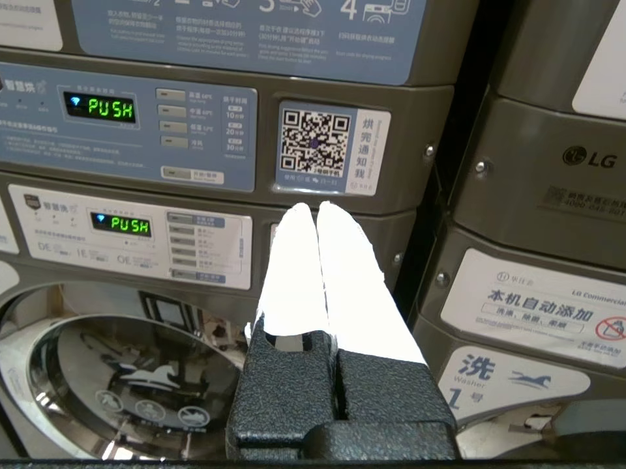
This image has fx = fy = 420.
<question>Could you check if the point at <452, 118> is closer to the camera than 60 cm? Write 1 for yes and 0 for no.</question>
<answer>1</answer>
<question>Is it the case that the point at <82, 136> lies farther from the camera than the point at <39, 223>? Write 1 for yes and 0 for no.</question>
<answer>0</answer>
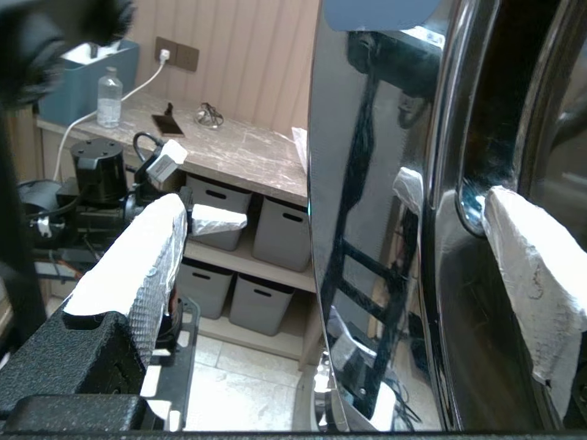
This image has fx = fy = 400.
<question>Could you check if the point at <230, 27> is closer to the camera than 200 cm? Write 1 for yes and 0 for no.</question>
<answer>1</answer>
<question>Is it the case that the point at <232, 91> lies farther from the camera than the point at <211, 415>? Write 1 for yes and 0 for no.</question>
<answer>1</answer>
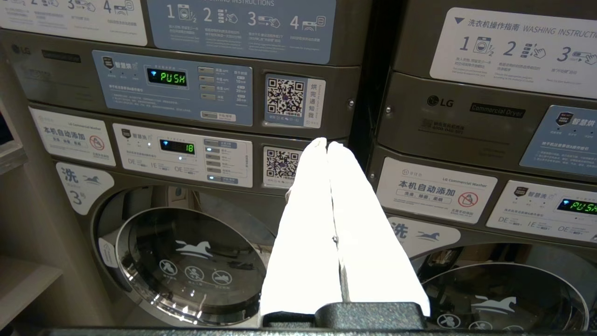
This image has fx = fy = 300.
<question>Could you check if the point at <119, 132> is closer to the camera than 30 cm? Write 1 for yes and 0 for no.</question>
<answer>0</answer>
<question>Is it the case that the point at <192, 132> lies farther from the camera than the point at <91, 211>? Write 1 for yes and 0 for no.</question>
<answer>0</answer>
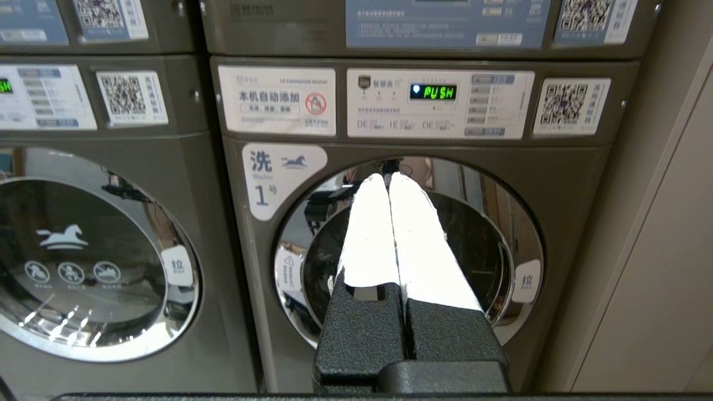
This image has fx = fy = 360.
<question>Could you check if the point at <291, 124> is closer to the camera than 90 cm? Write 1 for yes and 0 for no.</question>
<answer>1</answer>
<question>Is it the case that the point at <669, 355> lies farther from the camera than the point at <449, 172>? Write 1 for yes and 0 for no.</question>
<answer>1</answer>
